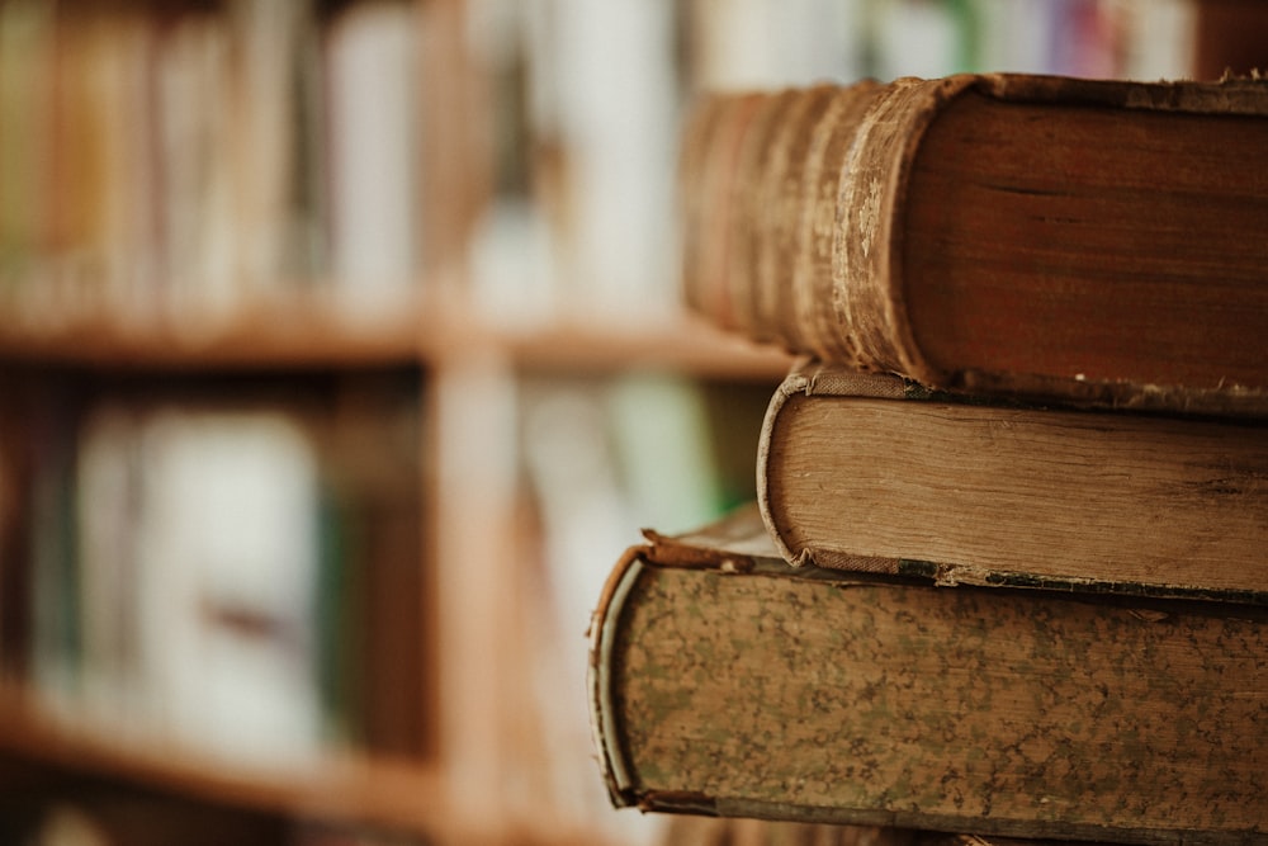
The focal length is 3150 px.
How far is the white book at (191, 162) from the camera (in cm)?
137.5
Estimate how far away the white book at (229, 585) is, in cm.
140.3
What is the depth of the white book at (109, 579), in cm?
152.7
